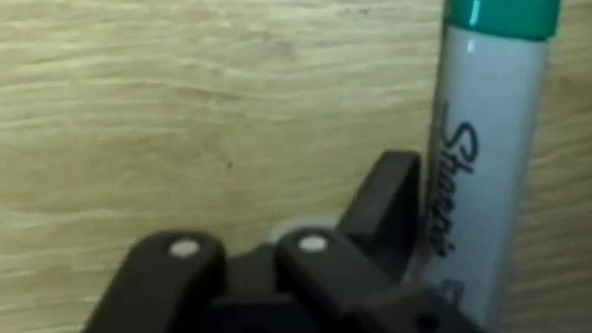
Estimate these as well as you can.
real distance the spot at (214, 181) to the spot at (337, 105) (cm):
3.1
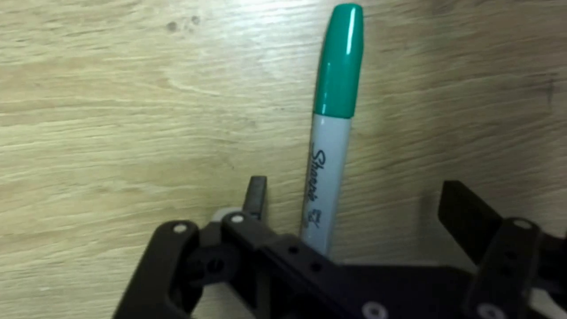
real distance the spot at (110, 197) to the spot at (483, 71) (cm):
21.7
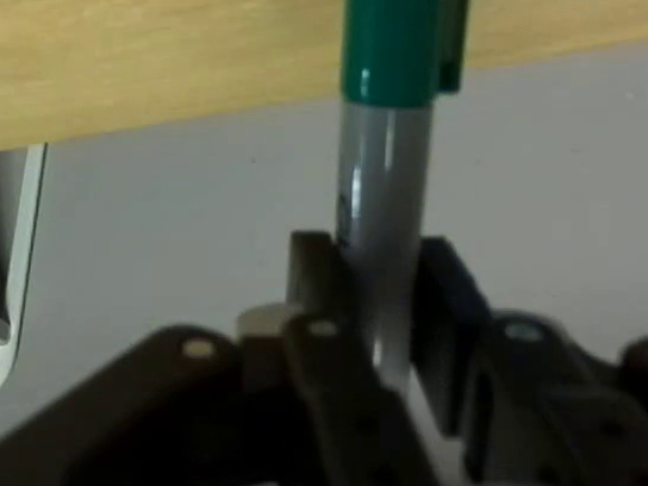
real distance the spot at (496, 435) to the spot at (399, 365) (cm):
3.7
